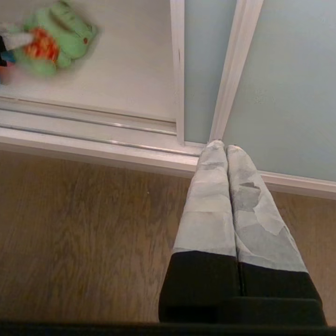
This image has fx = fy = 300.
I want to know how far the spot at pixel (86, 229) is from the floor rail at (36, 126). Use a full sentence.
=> The distance separating the spot at pixel (86, 229) and the floor rail at (36, 126) is roughly 0.259 meters.
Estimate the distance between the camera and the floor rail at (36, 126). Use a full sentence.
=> The z-distance from the camera to the floor rail at (36, 126) is 0.702 meters.
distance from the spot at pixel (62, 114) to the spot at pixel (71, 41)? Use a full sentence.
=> Between the spot at pixel (62, 114) and the spot at pixel (71, 41), the distance is 0.161 meters.
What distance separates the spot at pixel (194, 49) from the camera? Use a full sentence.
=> The camera sees the spot at pixel (194, 49) at a depth of 0.344 meters.
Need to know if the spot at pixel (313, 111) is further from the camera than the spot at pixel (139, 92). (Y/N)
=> N
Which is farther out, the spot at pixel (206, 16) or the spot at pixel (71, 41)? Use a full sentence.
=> As for the spot at pixel (206, 16) and the spot at pixel (71, 41), the farther away is the spot at pixel (71, 41).
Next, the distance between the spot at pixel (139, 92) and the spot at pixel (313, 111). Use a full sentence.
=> The segment joining the spot at pixel (139, 92) and the spot at pixel (313, 111) has a length of 0.426 meters.
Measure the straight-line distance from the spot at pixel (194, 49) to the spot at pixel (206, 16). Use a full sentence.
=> The real-world distance between the spot at pixel (194, 49) and the spot at pixel (206, 16) is approximately 0.052 meters.
